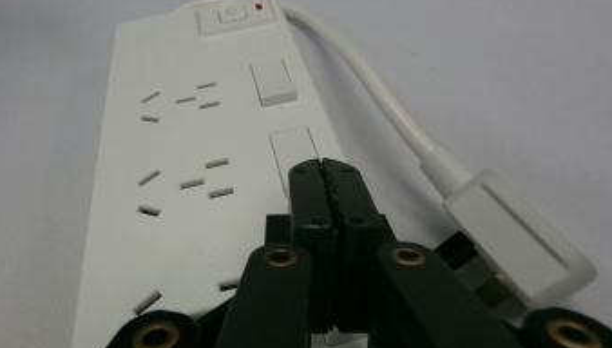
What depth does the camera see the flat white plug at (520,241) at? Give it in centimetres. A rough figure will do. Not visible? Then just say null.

10 centimetres

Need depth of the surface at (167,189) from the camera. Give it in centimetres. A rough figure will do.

12 centimetres

